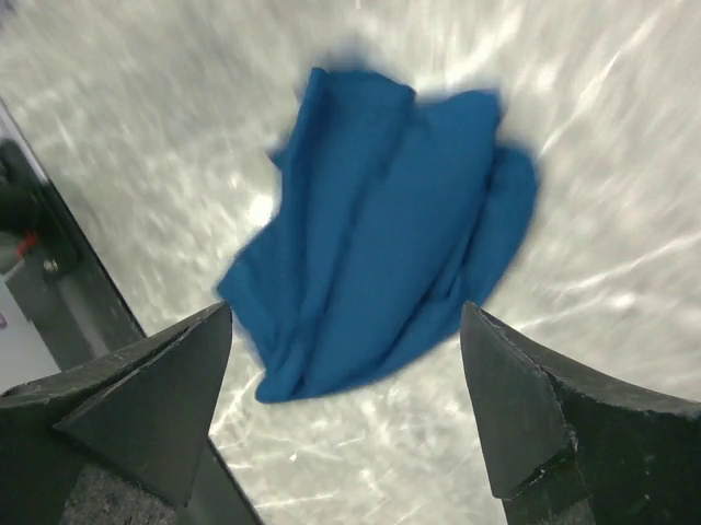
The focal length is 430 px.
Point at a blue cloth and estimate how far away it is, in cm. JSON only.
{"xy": [400, 223], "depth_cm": 41.1}
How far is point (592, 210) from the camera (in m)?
0.399
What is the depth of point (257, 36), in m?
0.483
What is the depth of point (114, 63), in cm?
52.7
